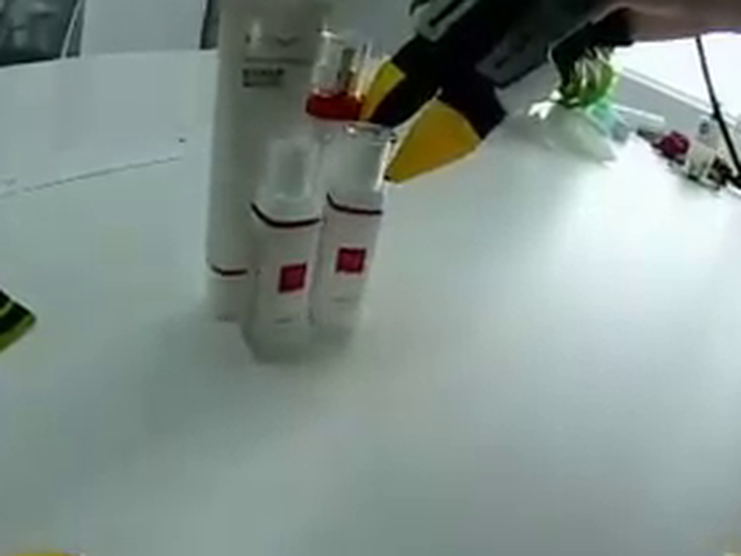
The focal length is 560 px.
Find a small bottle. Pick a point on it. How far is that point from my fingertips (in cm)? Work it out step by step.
Where the fingertips would meet: pixel (390, 530), depth ≈ 12.4 cm
Small bottle: pixel (288, 198), depth ≈ 24.8 cm
Ahead = object depth − fingertip depth = 24.8 − 12.4 = 12.4 cm
Right of the fingertips ≈ -4.9 cm
Down from the fingertips ≈ -10.4 cm
Total distance = √(ahead² + right² + down²) = √(12.4² + (-4.9)² + (-10.4)²) = 16.9 cm
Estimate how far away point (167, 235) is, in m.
0.37
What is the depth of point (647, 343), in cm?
40.9
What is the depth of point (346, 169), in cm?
27.1
